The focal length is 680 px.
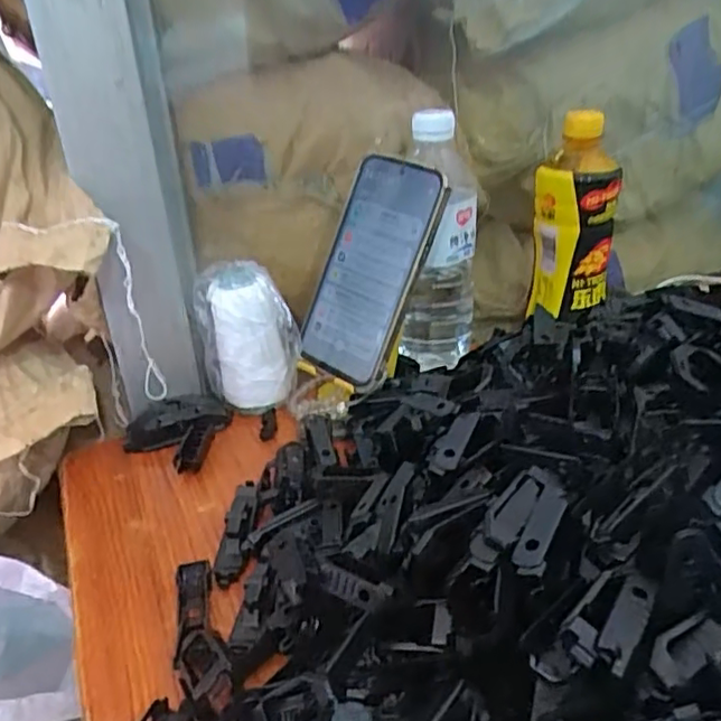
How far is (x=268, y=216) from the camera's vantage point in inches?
22.97

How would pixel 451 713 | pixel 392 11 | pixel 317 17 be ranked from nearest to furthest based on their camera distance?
pixel 451 713, pixel 317 17, pixel 392 11

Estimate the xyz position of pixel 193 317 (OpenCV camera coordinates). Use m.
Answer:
(-0.131, -0.034, 0.532)

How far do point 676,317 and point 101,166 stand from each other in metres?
0.401

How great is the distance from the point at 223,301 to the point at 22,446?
174 mm

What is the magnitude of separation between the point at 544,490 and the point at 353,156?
39.1cm

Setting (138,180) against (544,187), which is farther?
(544,187)

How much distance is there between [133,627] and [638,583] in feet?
0.875

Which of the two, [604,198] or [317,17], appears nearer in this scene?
[317,17]

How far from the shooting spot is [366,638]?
0.957ft

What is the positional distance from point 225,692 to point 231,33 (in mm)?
476

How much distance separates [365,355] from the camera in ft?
1.644

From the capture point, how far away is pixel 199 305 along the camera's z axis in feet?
1.708

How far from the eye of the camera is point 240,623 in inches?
14.29

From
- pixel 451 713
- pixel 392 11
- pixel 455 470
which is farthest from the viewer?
pixel 392 11

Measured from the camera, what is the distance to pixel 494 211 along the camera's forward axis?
2.421 ft

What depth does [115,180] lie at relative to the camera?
506mm

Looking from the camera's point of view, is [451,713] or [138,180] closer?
[451,713]

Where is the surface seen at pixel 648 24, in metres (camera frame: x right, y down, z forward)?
(0.284, -0.331, 0.672)

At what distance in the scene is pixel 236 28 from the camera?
0.527 metres

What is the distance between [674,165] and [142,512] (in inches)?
26.41

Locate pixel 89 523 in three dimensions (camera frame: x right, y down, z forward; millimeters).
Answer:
(-181, 108, 453)

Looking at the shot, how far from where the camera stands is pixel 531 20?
2.082 ft
